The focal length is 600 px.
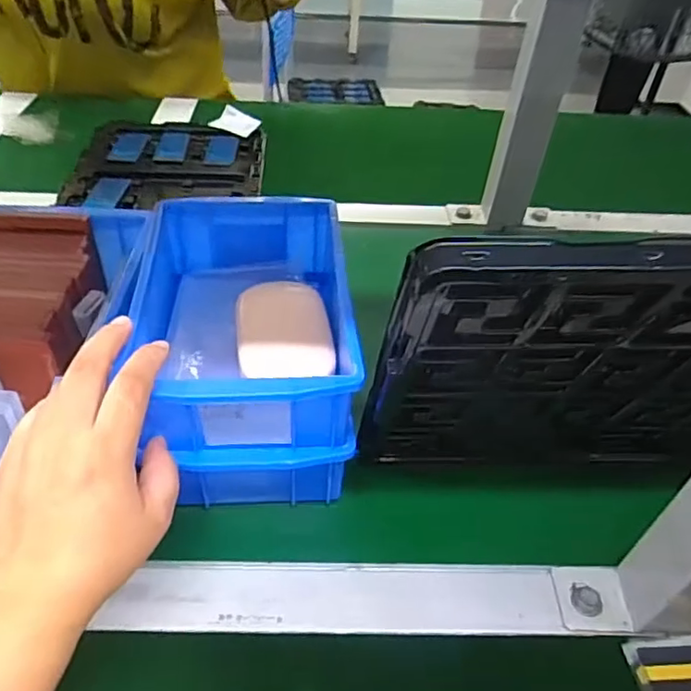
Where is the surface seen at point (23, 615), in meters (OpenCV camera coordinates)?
(-0.134, 0.112, 0.238)

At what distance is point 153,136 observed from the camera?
0.77 metres

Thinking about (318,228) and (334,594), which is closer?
(334,594)

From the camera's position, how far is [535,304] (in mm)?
247

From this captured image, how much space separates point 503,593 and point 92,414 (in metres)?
0.26

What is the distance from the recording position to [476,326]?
0.26m

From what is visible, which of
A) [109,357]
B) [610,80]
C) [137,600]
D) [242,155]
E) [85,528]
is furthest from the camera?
[610,80]

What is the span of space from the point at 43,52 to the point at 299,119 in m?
0.36

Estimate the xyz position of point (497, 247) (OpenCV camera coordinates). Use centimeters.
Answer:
(5.3, -3.4, 21.5)

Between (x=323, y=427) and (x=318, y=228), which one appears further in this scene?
(x=318, y=228)

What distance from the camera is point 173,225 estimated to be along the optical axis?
0.44 m

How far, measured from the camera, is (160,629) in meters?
0.32

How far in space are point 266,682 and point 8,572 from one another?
0.14m

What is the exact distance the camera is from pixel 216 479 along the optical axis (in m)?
0.37

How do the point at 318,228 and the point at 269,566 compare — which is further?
the point at 318,228

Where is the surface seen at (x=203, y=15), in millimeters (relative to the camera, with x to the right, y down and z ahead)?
(-209, -479, 900)

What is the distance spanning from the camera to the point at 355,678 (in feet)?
1.02

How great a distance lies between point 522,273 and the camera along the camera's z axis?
0.22 metres

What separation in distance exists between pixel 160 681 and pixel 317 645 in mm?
85

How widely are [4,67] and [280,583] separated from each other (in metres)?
0.84

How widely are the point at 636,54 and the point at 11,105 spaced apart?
37.55 inches

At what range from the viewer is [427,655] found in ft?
1.07

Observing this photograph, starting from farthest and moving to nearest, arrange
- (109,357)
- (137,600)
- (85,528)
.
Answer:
(137,600), (109,357), (85,528)
